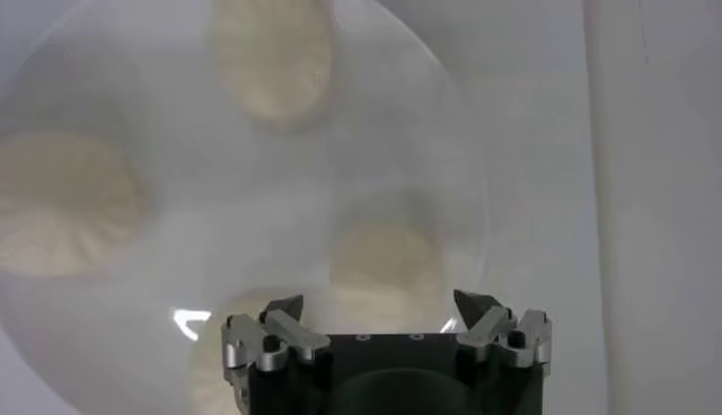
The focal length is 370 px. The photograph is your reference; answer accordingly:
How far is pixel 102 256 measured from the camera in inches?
8.89

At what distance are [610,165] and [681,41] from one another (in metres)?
0.105

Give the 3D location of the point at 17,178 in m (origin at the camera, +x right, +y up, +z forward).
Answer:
(-0.190, 0.020, 0.202)

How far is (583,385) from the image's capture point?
335mm

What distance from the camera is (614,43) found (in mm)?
316

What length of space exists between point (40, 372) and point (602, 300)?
17.04 inches

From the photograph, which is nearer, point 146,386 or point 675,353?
point 146,386

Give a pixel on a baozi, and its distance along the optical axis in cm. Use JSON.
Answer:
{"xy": [384, 264], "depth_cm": 27.9}

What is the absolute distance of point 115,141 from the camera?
0.226 m

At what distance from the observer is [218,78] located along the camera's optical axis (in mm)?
238

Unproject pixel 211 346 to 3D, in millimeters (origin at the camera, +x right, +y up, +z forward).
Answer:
(-100, -87, 243)

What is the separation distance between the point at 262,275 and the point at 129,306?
8.5 cm

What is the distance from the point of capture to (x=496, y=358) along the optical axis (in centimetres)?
15.2

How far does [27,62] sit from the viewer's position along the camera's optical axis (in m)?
0.203

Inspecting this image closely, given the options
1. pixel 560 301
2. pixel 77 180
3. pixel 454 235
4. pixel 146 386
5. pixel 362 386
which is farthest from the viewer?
pixel 560 301

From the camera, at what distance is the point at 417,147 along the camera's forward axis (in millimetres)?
277

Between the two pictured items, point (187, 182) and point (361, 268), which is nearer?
point (187, 182)

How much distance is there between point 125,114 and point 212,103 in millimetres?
51
